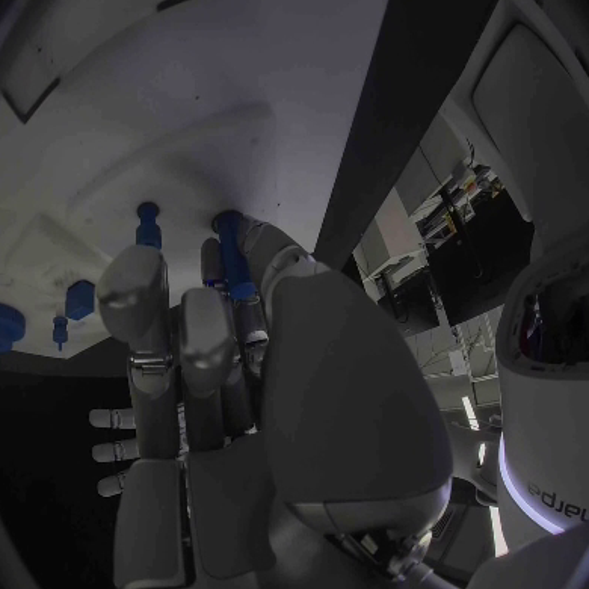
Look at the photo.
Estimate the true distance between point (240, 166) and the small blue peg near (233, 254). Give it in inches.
1.6 inches
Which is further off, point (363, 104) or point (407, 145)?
Point (407, 145)
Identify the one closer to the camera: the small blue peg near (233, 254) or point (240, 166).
Point (240, 166)
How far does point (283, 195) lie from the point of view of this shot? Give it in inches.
5.5 inches
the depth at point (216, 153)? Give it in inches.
3.3 inches
